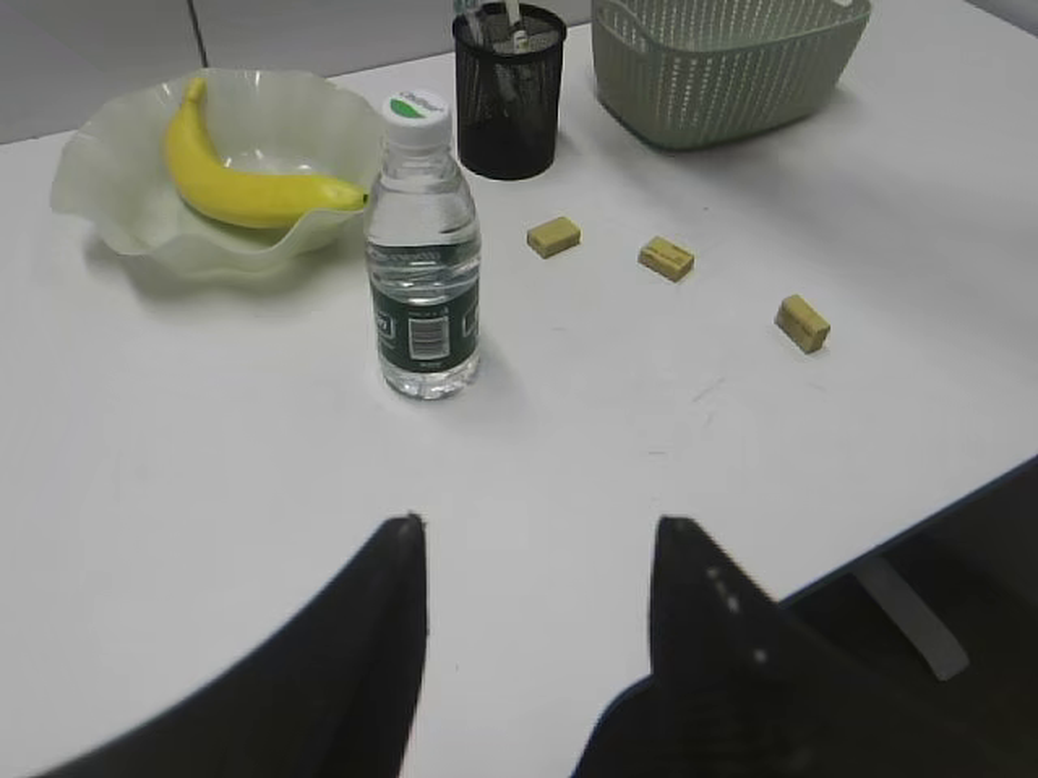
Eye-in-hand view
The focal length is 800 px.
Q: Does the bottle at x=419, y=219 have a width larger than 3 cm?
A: Yes
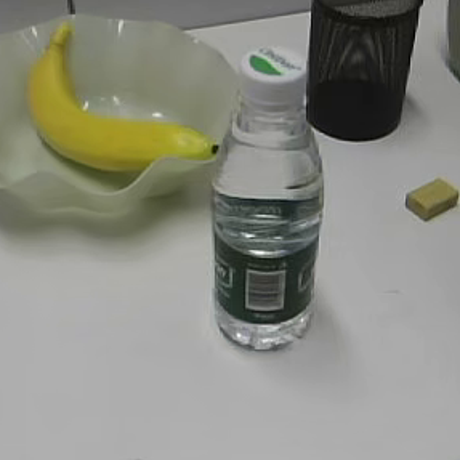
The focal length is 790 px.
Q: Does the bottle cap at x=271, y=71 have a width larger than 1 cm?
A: Yes
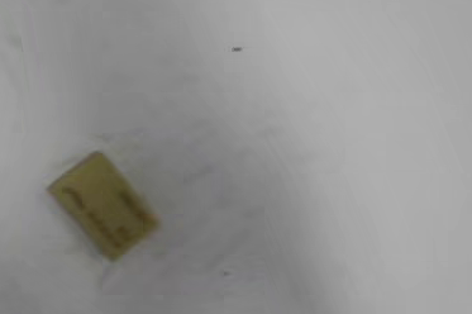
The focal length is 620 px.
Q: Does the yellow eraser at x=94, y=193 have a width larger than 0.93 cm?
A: Yes
